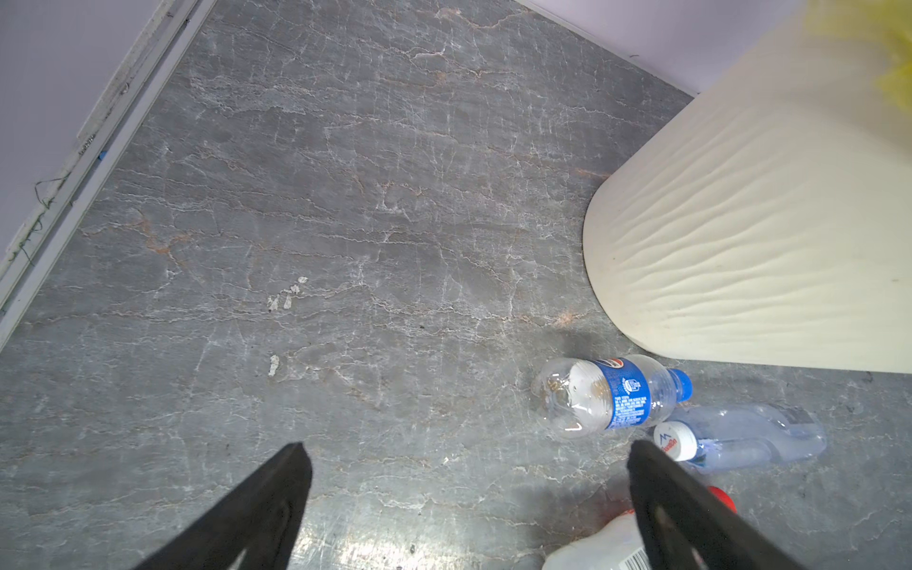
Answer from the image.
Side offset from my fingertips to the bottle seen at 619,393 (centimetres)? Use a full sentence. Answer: Lining my fingers up with the bottle seen at 619,393 takes a sideways move of 13.4 centimetres to the right.
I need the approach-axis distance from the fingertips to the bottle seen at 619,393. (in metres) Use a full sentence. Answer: To be level with the bottle seen at 619,393, the gripper must still advance 0.138 metres.
